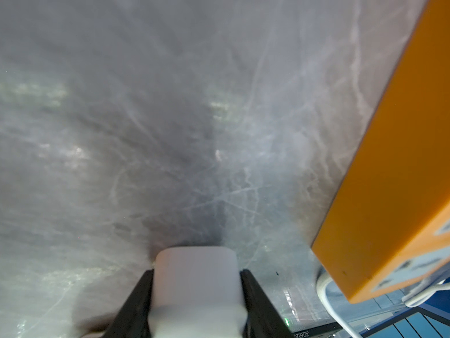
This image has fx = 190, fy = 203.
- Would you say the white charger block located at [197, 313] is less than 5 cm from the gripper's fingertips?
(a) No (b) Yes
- b
